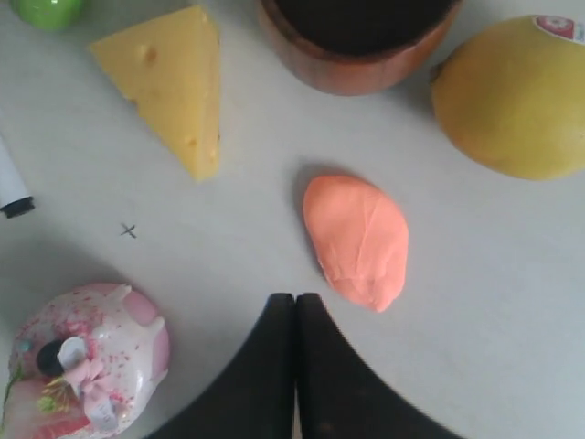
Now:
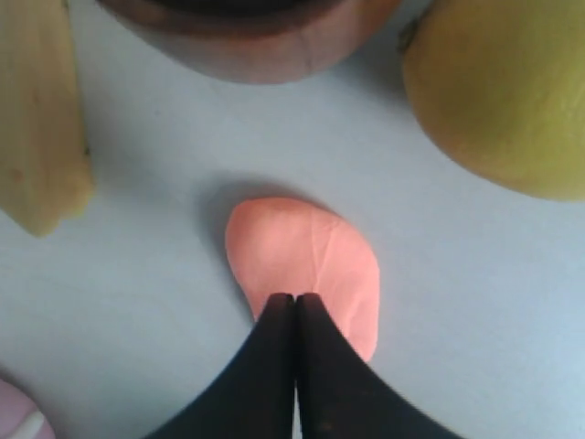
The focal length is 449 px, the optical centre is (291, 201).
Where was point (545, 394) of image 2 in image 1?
[526, 339]
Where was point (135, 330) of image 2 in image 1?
[233, 263]
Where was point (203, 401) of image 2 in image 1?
on the gripper
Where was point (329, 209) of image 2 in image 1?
[375, 187]
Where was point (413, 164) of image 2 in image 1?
[436, 159]
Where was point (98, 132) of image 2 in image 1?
[227, 124]
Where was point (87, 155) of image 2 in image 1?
[218, 139]
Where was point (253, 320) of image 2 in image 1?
[316, 263]
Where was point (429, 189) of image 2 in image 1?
[446, 178]
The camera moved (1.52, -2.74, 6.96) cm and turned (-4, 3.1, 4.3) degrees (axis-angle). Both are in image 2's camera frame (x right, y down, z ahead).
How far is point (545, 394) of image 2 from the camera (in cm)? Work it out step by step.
In image 1: (526, 339)
Lens distortion: small
With the camera's turn undone = (526, 339) rotated by (4, -3.1, -4.3) degrees = (500, 286)
Parallax in y = 286 - 394 = -108 px
Pixels from centre = 286 - 201 = 85 px
Depth = (focal length · move down - pixels from centre · move ahead) / parallax = (449 · (-2.74) - 85 · 6.96) / (-108) = (-1230.26 - 591.6) / (-108) = -1821.86 / (-108) = 16.9 cm
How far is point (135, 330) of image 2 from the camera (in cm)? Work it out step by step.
In image 1: (233, 263)
Lens distortion: small
With the camera's turn undone = (233, 263) rotated by (4, -3.1, -4.3) degrees = (212, 237)
Parallax in y = 237 - 330 = -93 px
Pixels from centre = 237 - 201 = 36 px
Depth = (focal length · move down - pixels from centre · move ahead) / parallax = (449 · (-2.74) - 36 · 6.96) / (-93) = (-1230.26 - 250.56) / (-93) = -1480.82 / (-93) = 15.9 cm
